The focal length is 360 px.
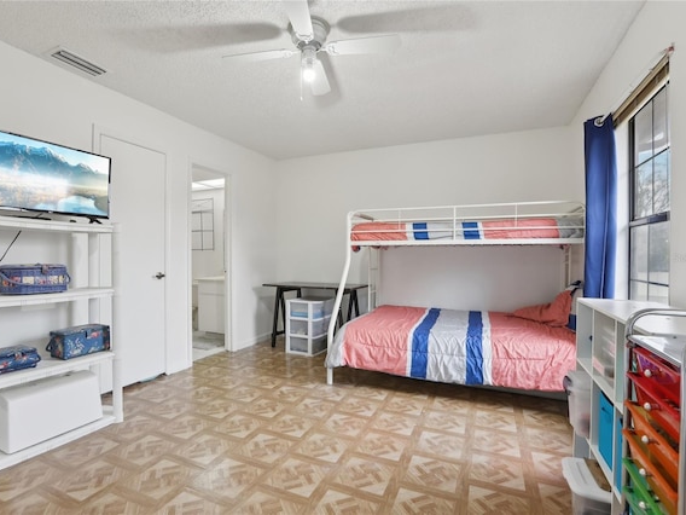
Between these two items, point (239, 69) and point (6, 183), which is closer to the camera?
point (6, 183)

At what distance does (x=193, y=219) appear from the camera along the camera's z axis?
19.4ft

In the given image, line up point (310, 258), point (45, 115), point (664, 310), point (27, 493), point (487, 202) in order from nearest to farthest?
1. point (664, 310)
2. point (27, 493)
3. point (45, 115)
4. point (487, 202)
5. point (310, 258)

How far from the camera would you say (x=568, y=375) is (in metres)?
1.90

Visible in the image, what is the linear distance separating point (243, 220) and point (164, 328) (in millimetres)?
1567

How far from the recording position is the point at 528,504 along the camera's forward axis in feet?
5.40

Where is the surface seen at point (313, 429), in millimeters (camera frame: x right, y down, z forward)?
(-192, 1102, 2278)

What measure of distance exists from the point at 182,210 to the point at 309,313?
5.47ft

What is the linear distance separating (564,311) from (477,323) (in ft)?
2.29

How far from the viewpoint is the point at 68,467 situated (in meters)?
1.83

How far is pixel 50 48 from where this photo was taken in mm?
2171

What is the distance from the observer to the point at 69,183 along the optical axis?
86.9 inches

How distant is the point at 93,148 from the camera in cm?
261

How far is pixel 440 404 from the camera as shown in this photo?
2.72 metres

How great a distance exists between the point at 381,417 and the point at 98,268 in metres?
2.35

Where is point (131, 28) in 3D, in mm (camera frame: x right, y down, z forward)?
(-1221, -1317, 2005)

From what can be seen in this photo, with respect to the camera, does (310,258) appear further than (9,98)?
Yes

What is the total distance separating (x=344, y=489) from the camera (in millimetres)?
1708

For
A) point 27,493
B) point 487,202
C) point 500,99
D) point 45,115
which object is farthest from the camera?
point 487,202

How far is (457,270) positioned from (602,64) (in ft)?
7.01

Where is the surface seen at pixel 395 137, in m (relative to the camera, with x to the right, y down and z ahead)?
(0.58, -1.33, 3.97)

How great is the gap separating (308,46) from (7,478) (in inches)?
108

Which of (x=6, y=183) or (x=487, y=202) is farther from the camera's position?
(x=487, y=202)
